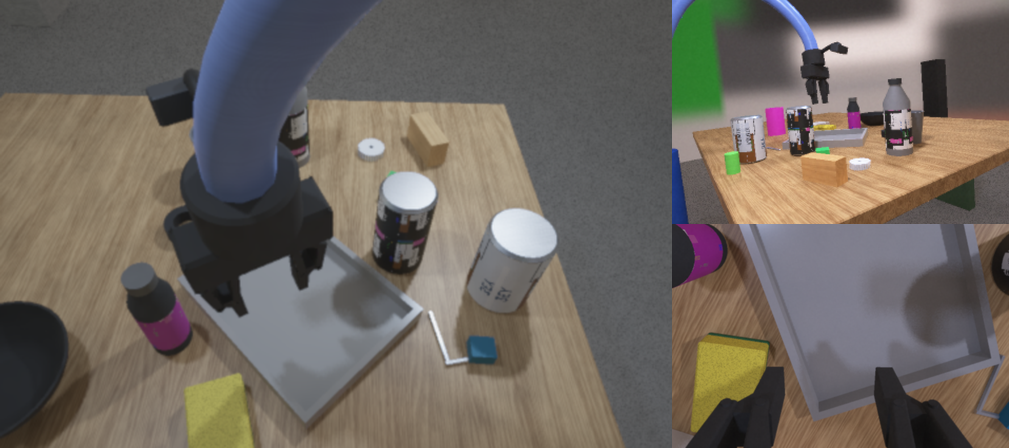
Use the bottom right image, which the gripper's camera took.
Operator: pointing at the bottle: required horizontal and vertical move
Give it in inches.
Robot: left by 3.4; up by 2.7
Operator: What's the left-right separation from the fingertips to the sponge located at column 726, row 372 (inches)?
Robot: left by 3.5
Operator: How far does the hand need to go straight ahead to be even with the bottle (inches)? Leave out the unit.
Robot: 1.0
